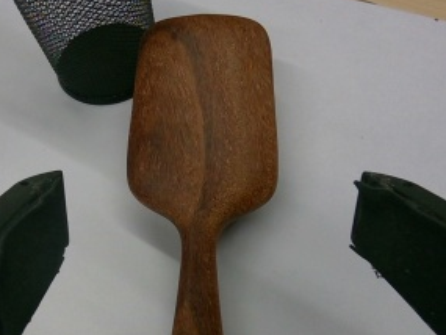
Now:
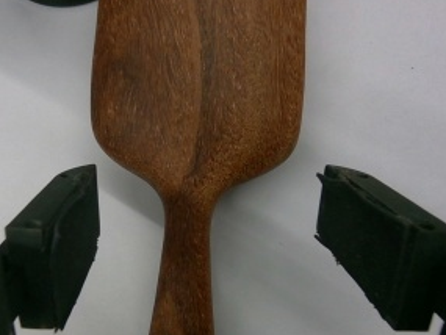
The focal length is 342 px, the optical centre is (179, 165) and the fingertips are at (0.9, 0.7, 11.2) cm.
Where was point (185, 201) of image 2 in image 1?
[196, 229]
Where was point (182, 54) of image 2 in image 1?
[191, 128]
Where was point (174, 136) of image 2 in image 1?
[187, 183]
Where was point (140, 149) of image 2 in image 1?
[162, 193]
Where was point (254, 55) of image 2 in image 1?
[239, 128]
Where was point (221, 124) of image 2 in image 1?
[219, 173]
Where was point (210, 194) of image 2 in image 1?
[214, 224]
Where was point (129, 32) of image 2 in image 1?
[154, 116]
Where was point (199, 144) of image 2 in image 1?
[205, 188]
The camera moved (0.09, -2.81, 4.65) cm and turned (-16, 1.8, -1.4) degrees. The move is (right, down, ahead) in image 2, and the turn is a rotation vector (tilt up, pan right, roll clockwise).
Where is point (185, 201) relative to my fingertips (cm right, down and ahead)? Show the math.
Match in image 1: (196, 229)
Lens distortion: small
With the camera's turn undone = (196, 229) rotated by (16, -1.8, 1.4) degrees = (185, 133)
Shift in y = 133 - 201 = -68 px
Pixels from centre = 133 - 165 = -32 px
Depth = (focal length · move down - pixels from centre · move ahead) / shift = (342 · (-2.81) - (-32) · 4.65) / (-68) = (-961.02 - (-148.8)) / (-68) = -812.22 / (-68) = 11.9 cm
Right of the camera = (x - centre x) · depth / focal length = (185 - 179) · 11.9 / 342 = 0.2 cm
Down from the camera = (y - centre y) · depth / focal length = (201 - 165) · 11.9 / 342 = 1.3 cm
Offset = (right, down, depth) - fingertips = (0.2, 1.3, 11.9) - (0.9, 0.7, 11.2) = (-0.7, 0.6, 0.7) cm
Would closing now pinch that exact spot? yes
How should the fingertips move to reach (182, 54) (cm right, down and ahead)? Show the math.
Match in image 1: (191, 128)
Lens distortion: small
With the camera's turn undone = (191, 128) rotated by (16, -1.8, 1.4) degrees = (183, 26)
Shift in y = 26 - 54 = -28 px
Pixels from centre = 26 - 165 = -139 px
Depth = (focal length · move down - pixels from centre · move ahead) / shift = (342 · (-2.81) - (-139) · 4.65) / (-28) = (-961.02 - (-646.35)) / (-28) = -314.67 / (-28) = 11.2 cm
Right of the camera = (x - centre x) · depth / focal length = (182 - 179) · 11.2 / 342 = 0.1 cm
Down from the camera = (y - centre y) · depth / focal length = (54 - 165) · 11.2 / 342 = -3.6 cm
Offset = (right, down, depth) - fingertips = (0.1, -3.6, 11.2) - (0.9, 0.7, 11.2) = (-0.8, -4.3, 0.0) cm
Would closing now pinch that exact spot? no
